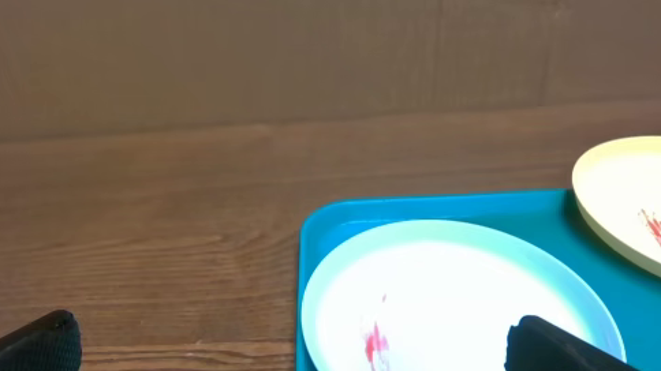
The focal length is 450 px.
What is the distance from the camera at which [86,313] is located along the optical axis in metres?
0.321

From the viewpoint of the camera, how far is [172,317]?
0.317 meters

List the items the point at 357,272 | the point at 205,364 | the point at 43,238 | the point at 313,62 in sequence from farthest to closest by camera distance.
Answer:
1. the point at 313,62
2. the point at 43,238
3. the point at 357,272
4. the point at 205,364

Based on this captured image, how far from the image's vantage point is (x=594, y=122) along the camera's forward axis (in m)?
0.563

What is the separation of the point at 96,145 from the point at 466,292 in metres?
0.505

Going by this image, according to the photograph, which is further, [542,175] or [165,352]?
[542,175]

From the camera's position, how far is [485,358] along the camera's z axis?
27.6cm

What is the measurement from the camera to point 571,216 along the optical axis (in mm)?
396

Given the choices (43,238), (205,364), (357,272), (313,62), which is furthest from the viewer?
(313,62)

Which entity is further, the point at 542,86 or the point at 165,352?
the point at 542,86

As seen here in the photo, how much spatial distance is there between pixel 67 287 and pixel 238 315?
15.2 cm

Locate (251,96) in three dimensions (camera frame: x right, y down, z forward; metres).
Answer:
(-0.110, -0.124, 0.606)

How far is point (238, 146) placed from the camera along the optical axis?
553 mm

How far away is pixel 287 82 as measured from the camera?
60.0cm

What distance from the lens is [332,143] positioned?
0.548m

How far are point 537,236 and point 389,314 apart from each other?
0.504ft

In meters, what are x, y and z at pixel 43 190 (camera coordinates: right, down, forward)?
(-0.329, 0.006, 0.481)

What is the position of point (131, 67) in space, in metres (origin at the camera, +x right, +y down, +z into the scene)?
(-0.270, -0.160, 0.579)

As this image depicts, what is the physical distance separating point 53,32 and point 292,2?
12.52 inches

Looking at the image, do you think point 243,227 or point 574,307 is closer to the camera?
point 574,307

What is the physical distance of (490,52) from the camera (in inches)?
23.32

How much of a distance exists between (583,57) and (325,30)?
340 millimetres

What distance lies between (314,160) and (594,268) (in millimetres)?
287
